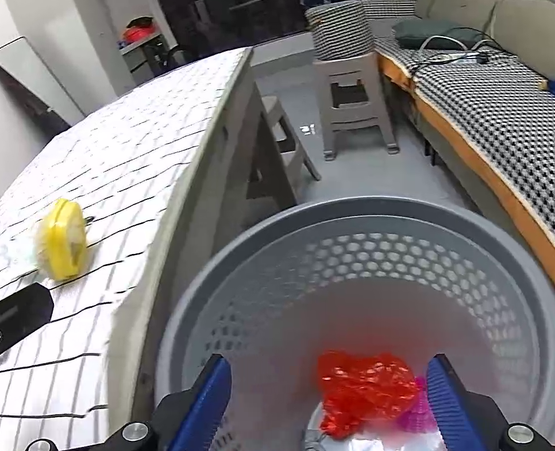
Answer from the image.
Input: Is it the spot at pixel (255, 415) or the spot at pixel (332, 308) that's farther from the camera?
A: the spot at pixel (332, 308)
B: the spot at pixel (255, 415)
Output: A
Input: Given the spot at pixel (134, 33) and the basket at (269, 238), return the one farther from the camera.
A: the basket at (269, 238)
B: the spot at pixel (134, 33)
Output: B
Input: how far away is the spot at pixel (128, 7) from the camera in this shot
A: 95.8 cm
B: 515.2 cm
C: 294.1 cm
D: 167.9 cm
Output: C
Input: Which sits further from the lens, the spot at pixel (174, 127) or the spot at pixel (52, 388)?
A: the spot at pixel (174, 127)
B: the spot at pixel (52, 388)
Output: A
Input: How far off is the spot at pixel (332, 308) from the basket at (269, 238)?
A: 10.9 cm
B: 5.1 cm
C: 2.4 cm
Output: A
Input: The spot at pixel (255, 415) to the spot at pixel (134, 33), how far?
A: 736.7 cm
B: 258.5 cm
C: 366.5 cm
D: 519.6 cm
Output: C
Input: How far does the camera sit from the spot at pixel (266, 38)?
A: 1571.0 cm
B: 344.4 cm
C: 3355.1 cm
D: 735.6 cm
Output: B
